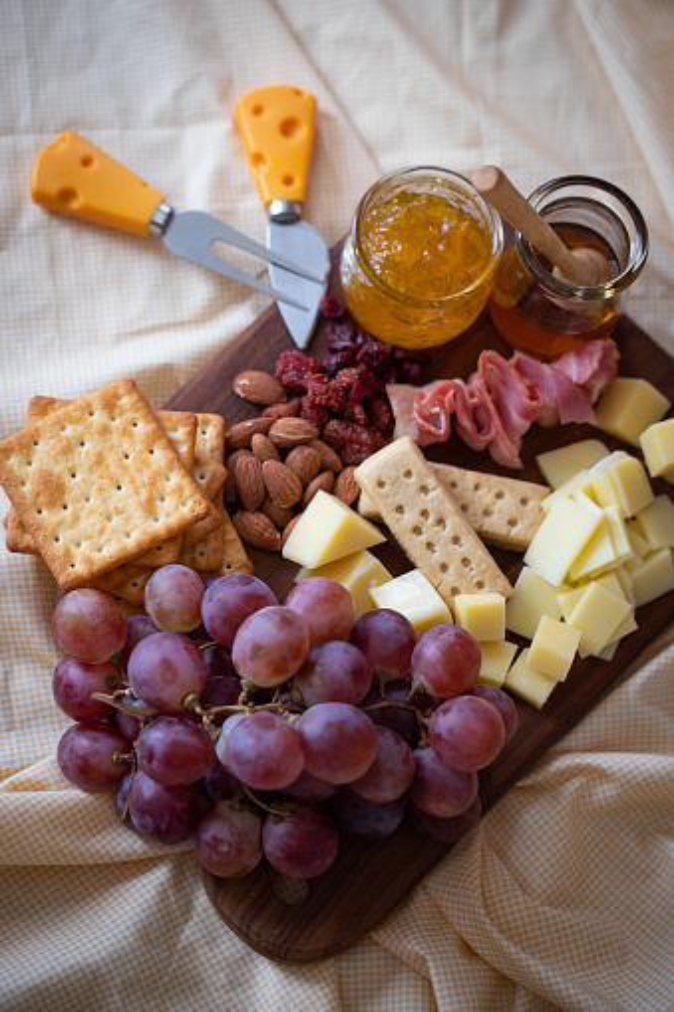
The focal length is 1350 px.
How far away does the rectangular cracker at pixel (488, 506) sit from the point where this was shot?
From the viewpoint of this photo, the rectangular cracker at pixel (488, 506) is 0.450 m away.
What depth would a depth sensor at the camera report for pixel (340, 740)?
Pixel (340, 740) appears at a camera distance of 0.364 m.
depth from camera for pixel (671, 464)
From where the picture was taken, pixel (671, 464) is about 0.452 m away.
